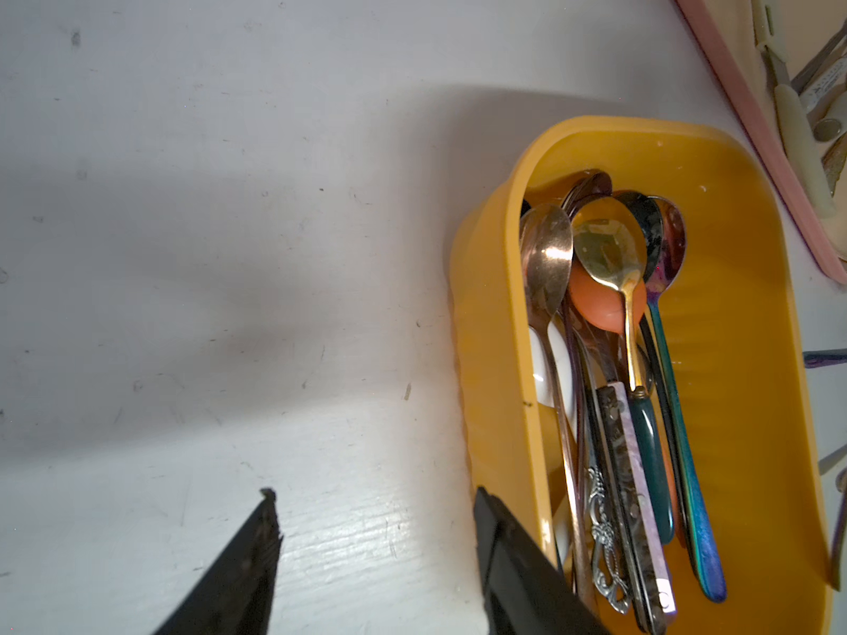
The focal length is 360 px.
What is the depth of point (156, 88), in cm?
15.1
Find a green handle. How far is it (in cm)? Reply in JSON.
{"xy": [642, 411], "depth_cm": 18.9}
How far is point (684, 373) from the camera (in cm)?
21.3
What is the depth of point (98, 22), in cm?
14.6
